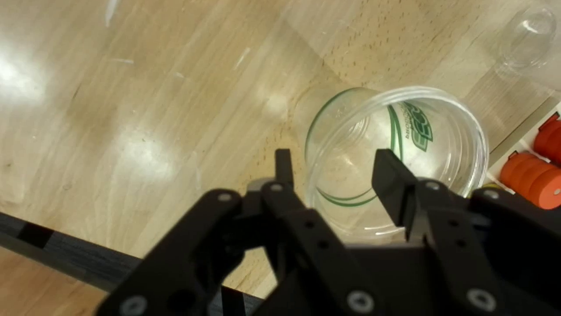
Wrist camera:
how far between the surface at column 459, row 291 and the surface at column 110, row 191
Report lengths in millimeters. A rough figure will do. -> 243 millimetres
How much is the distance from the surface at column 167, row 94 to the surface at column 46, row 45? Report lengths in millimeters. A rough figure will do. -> 76 millimetres
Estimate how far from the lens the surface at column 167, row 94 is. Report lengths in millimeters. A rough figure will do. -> 226 millimetres
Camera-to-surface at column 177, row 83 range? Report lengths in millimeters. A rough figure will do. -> 224 millimetres
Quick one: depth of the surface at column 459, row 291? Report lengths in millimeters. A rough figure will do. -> 69 millimetres
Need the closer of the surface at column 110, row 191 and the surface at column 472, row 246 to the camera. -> the surface at column 472, row 246
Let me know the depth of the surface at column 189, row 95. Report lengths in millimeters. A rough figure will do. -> 229 millimetres
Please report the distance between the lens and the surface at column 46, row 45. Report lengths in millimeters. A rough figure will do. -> 201 millimetres
